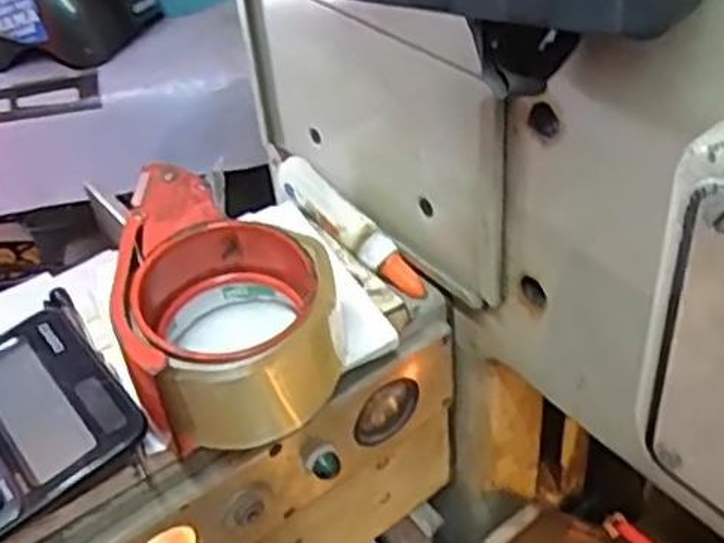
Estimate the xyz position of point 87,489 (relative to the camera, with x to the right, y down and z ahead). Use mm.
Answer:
(-116, 92, 370)

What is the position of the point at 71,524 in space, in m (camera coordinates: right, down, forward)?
(-0.127, 0.110, 0.383)

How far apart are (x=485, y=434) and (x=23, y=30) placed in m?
0.732

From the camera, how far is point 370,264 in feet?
1.550

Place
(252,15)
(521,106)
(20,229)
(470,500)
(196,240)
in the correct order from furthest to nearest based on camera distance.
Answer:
(20,229) > (470,500) > (252,15) > (196,240) > (521,106)

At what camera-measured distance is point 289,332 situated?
0.356 m

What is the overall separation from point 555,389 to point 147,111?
0.699 meters

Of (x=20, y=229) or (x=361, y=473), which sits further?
(x=20, y=229)

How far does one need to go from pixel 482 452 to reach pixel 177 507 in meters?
0.219

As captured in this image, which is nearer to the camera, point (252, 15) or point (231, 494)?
point (231, 494)

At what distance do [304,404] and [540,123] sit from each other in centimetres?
15.6

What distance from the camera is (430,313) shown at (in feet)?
1.555

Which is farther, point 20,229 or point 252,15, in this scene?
point 20,229

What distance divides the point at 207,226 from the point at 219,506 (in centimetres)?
13.4

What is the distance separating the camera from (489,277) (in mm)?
431

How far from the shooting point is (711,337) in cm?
22.6

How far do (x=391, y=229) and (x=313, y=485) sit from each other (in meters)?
0.149

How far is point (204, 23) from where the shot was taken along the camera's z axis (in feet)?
3.238

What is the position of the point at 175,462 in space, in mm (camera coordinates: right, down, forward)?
(-86, 88, 404)

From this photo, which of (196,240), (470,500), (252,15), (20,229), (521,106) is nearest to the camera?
(521,106)

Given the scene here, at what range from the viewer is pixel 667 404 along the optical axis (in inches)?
9.93

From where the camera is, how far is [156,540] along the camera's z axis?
0.406 m

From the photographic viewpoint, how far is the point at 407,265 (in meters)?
0.476
